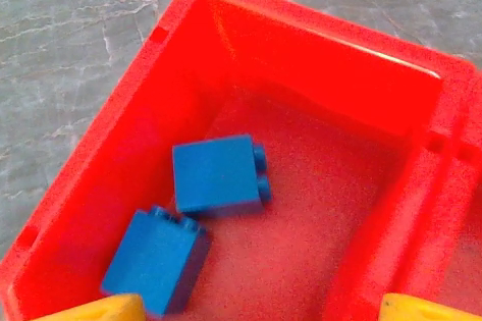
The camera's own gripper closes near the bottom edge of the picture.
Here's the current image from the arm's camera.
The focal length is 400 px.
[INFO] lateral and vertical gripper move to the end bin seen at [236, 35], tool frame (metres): left: 0.011, then up: 0.046
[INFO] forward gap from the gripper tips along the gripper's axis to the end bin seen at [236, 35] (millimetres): 116
